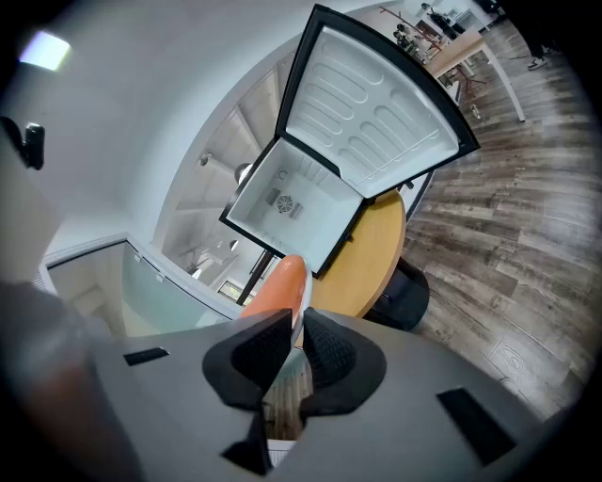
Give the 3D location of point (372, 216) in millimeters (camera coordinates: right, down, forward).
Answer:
(281, -88, 506)

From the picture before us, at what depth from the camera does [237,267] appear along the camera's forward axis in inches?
163.23

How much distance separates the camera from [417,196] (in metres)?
1.20

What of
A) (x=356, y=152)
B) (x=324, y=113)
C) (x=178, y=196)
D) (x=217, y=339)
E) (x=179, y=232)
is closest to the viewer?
(x=217, y=339)

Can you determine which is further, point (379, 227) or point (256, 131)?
point (256, 131)

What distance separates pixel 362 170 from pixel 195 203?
4117mm

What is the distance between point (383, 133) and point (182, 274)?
67.54 inches

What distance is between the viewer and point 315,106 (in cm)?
30.7

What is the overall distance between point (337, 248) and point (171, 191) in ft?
5.33

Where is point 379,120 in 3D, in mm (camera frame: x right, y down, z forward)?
(195, -291, 260)

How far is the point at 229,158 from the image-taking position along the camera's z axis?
3.37 metres

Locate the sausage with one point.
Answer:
[276, 288]

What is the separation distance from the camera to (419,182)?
1.20 metres

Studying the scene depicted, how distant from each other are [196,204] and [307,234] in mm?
3856

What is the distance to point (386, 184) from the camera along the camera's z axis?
1.243ft

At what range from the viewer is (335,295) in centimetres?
45.5

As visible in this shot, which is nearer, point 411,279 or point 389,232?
point 389,232

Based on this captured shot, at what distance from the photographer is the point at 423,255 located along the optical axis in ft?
2.89
